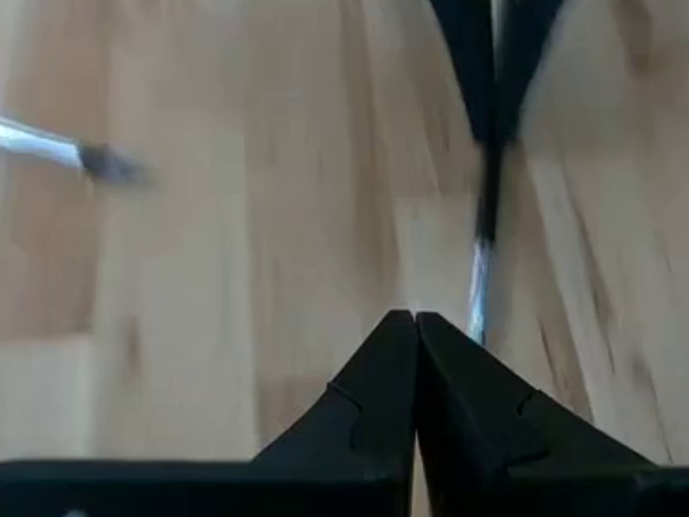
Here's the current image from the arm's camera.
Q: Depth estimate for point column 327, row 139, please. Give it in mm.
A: 194 mm from the camera.
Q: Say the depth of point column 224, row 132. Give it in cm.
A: The camera is 19.7 cm from point column 224, row 132.
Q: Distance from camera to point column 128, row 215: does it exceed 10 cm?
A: yes
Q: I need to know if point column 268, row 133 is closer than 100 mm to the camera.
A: no
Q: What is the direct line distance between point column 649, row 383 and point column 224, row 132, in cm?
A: ~14.9 cm
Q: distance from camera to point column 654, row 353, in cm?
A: That's 16.4 cm.
